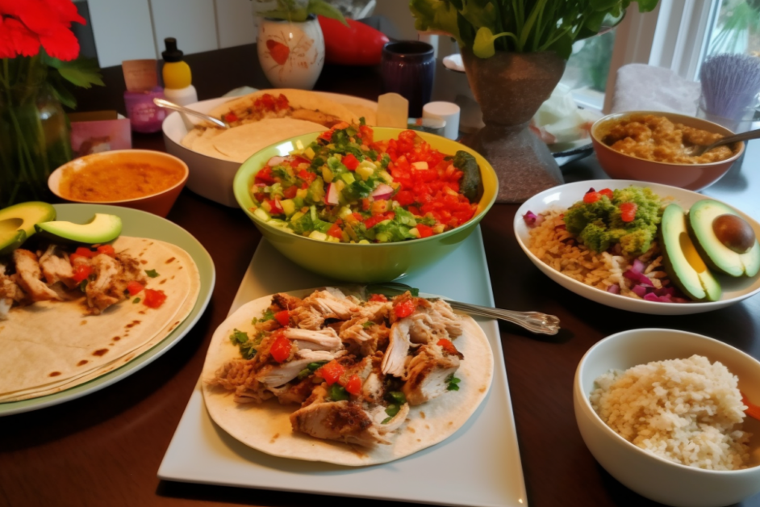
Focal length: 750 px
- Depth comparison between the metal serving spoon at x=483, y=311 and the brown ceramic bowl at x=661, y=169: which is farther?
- the brown ceramic bowl
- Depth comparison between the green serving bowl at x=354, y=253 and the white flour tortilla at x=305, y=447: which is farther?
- the green serving bowl
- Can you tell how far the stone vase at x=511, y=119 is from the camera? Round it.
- 87 centimetres
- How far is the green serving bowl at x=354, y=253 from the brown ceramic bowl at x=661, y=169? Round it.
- 38 centimetres
